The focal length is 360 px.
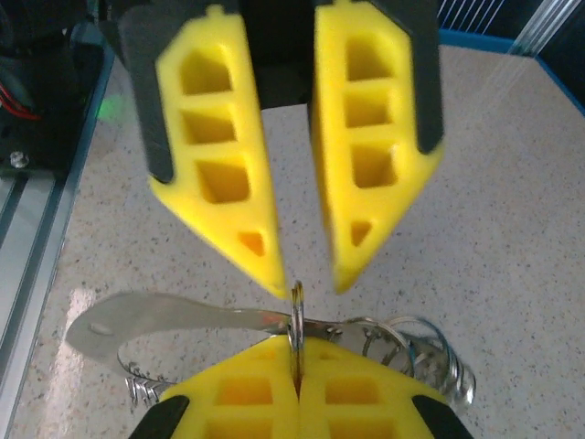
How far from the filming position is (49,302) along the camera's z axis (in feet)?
0.831

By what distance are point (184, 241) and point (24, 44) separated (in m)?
0.199

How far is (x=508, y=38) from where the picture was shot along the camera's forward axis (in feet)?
2.345

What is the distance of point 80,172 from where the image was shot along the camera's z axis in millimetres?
322

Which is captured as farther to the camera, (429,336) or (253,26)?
(429,336)

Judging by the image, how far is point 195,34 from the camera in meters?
0.076

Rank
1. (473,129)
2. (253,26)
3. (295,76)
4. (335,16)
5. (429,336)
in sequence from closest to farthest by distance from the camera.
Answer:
(335,16) → (253,26) → (295,76) → (429,336) → (473,129)

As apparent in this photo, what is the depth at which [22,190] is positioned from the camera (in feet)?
0.984

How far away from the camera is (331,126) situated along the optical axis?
0.077 m

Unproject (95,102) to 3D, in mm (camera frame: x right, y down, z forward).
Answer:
(-209, -126, 373)

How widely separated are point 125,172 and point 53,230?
0.262 feet

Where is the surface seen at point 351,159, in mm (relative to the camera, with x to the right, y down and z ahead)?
(12, -14, 78)

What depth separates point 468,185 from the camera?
0.419 metres

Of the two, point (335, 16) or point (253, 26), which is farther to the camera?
point (253, 26)

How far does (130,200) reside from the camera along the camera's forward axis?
0.314m

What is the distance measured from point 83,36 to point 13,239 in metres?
0.280

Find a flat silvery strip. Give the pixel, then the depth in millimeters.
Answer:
(164, 315), 259 millimeters

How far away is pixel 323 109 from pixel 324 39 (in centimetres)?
1.5
